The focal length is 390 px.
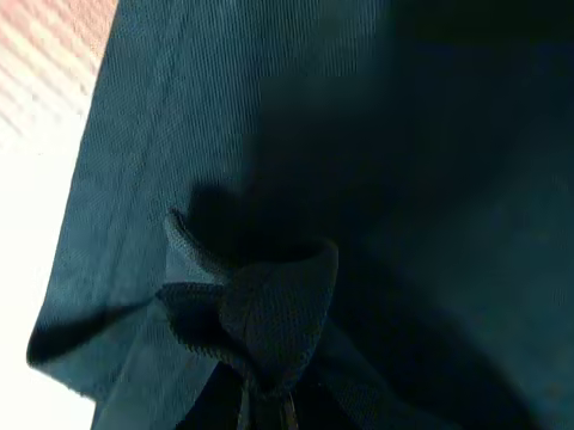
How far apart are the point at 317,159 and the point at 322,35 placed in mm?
34

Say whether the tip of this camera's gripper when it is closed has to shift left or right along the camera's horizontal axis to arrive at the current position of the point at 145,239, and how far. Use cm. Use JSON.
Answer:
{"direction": "left", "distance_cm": 3.8}

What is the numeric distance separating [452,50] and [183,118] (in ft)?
0.251

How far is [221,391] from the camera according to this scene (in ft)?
0.218

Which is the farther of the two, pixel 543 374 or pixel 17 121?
pixel 543 374

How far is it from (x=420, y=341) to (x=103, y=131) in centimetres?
12.4

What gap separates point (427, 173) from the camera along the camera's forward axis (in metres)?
0.118

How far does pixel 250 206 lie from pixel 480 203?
0.070m

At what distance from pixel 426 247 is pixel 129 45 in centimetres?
10.6

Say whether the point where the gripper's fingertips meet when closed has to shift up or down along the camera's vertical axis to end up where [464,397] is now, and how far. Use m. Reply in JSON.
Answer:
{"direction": "down", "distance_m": 0.034}

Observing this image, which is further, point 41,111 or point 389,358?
point 389,358

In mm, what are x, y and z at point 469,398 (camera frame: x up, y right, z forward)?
(-69, 68, 148)

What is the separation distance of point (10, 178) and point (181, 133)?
0.180 ft

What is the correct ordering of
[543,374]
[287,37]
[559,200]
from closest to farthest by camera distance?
[287,37] < [559,200] < [543,374]

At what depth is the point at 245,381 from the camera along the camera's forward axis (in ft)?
0.246

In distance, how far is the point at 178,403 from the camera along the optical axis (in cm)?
13.1

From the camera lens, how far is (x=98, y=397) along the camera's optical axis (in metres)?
0.136

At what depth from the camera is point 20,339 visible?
0.129 m

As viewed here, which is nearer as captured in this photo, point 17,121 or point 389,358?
point 17,121

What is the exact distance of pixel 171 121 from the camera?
11.0 centimetres

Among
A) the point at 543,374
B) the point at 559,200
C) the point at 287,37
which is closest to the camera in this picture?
the point at 287,37

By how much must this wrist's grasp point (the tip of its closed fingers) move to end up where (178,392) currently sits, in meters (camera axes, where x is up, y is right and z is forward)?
(-0.026, -0.030, 0.034)

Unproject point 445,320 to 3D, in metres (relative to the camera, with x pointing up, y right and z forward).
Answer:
(-0.036, 0.054, 0.135)

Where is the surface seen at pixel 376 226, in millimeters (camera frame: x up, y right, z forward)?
(-4, 27, 123)

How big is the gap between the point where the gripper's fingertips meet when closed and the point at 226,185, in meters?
0.050

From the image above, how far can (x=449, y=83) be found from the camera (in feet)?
0.360

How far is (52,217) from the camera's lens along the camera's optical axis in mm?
117
